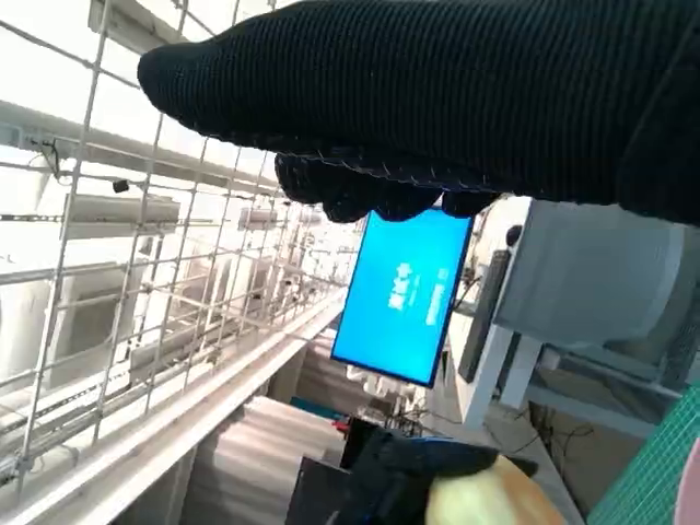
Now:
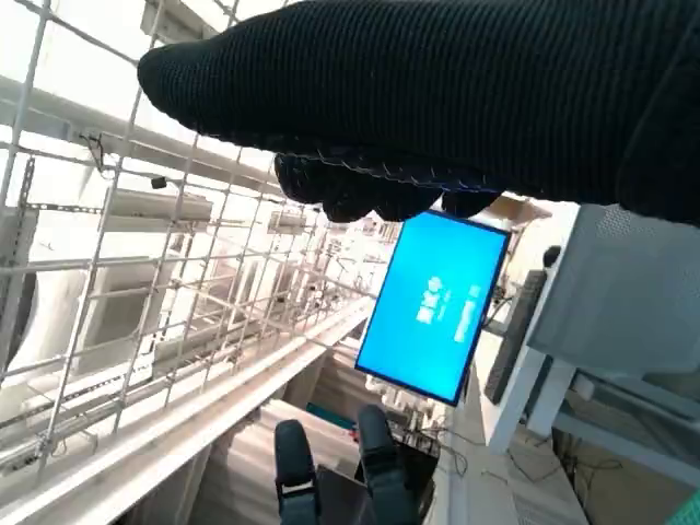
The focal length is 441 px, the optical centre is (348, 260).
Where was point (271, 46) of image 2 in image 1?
on the gripper
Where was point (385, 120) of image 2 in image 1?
on the gripper
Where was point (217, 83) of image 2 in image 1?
on the gripper
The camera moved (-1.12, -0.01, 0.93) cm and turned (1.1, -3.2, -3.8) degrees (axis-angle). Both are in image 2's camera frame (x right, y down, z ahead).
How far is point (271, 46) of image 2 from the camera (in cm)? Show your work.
In image 1: it moves with the camera, so can't triangulate
Depth by eye ≈ 6.3 cm
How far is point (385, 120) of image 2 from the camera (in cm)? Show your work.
In image 1: it moves with the camera, so can't triangulate
Depth by eye ≈ 6.0 cm
